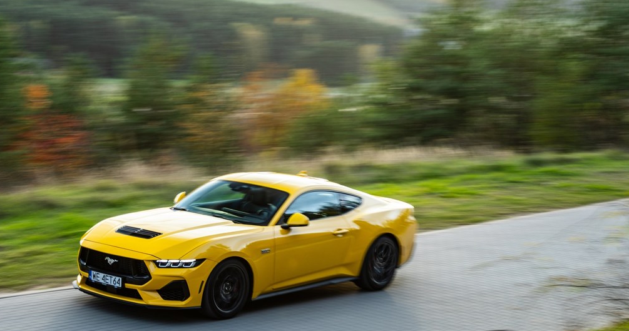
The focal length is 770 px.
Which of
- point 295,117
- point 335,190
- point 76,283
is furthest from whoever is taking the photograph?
point 295,117

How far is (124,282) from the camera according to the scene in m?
7.22

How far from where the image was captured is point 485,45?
37.9 m

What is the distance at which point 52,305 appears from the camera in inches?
307

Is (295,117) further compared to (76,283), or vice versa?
(295,117)

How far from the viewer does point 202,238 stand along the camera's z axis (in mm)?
7392

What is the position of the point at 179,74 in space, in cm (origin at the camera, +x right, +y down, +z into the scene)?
(-619, -420, 3543)

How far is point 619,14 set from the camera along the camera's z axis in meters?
36.7

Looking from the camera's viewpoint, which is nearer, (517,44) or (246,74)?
(517,44)

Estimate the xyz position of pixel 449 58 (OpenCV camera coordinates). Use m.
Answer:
(6.61, -5.23, 37.84)

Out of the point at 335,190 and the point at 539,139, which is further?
the point at 539,139

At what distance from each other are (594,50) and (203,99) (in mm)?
19411

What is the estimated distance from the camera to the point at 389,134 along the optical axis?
38.2 m

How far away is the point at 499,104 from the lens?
3742 centimetres

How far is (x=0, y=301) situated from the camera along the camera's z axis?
789cm

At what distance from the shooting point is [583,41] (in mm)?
37546

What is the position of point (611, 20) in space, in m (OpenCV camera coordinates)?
(14.11, -6.91, 36.89)

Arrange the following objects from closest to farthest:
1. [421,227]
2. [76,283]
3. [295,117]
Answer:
[76,283]
[421,227]
[295,117]

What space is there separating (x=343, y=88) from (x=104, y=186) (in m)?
26.7

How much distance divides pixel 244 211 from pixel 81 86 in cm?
3737

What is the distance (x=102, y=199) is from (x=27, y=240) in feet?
14.0

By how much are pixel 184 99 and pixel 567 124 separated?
16684 mm

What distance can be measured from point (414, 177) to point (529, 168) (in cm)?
417
